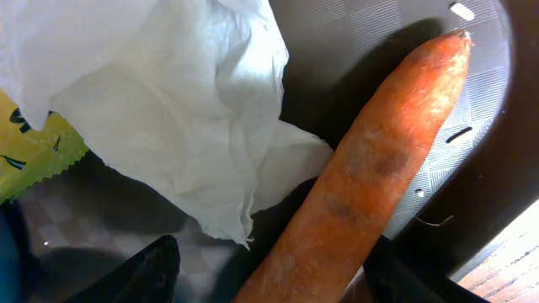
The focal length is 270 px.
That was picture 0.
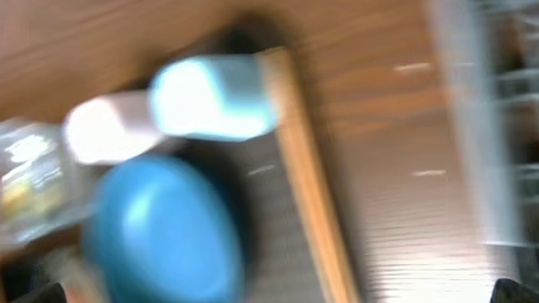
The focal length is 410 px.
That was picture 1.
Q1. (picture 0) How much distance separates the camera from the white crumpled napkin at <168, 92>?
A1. Close to 7.0 cm.

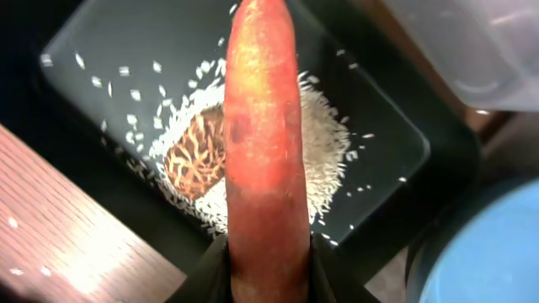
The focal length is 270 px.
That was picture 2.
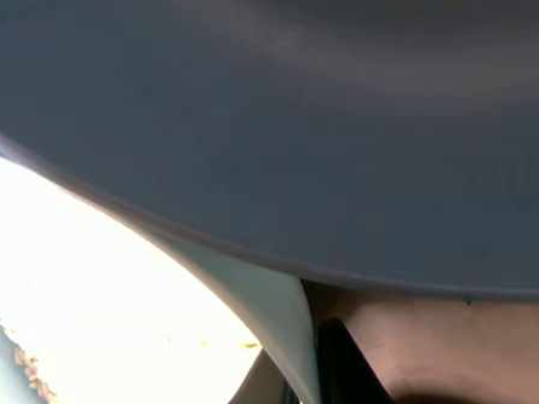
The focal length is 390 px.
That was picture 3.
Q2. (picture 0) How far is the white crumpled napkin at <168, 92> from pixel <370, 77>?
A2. Straight line: 5.4 cm.

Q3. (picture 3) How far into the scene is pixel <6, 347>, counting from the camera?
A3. The depth is 12.5 cm.

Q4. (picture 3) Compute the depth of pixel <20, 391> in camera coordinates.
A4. About 12.8 cm from the camera.

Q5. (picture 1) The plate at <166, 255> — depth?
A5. Somewhere near 46.5 cm.

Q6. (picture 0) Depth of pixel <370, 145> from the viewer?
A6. 6.9 cm.

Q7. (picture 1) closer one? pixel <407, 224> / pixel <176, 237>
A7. It looks like pixel <407, 224> is nearer.

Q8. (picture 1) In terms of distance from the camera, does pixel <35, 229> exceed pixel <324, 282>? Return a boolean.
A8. True

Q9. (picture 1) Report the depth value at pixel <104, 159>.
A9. Estimated at 40.3 cm.

